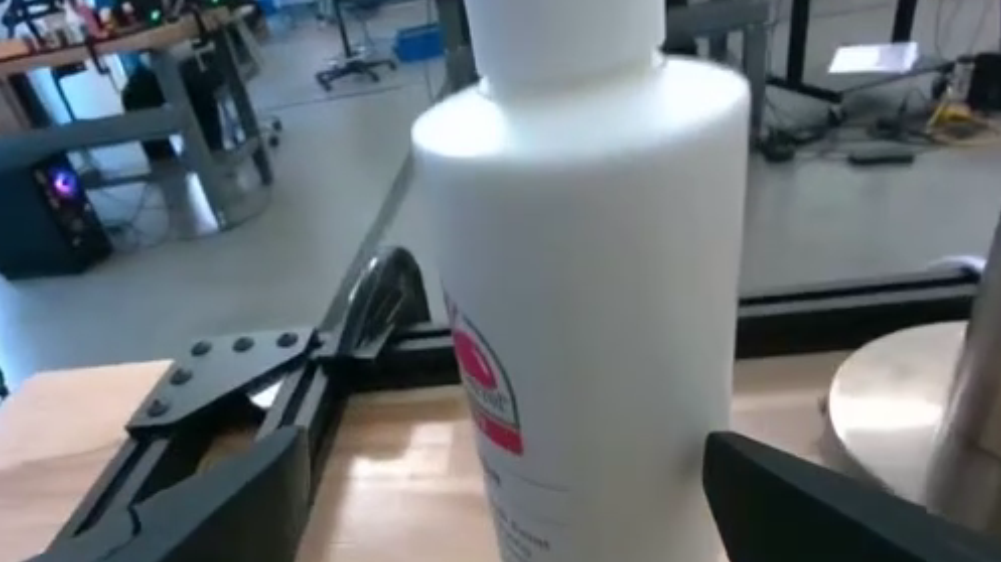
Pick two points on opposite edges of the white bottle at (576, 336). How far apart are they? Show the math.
True span ≈ 4.3 cm
Edges: (454, 336), (734, 336)
Span in the image = 734 - 454 = 280 px
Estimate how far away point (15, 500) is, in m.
0.260
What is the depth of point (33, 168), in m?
2.619
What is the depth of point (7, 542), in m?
0.241
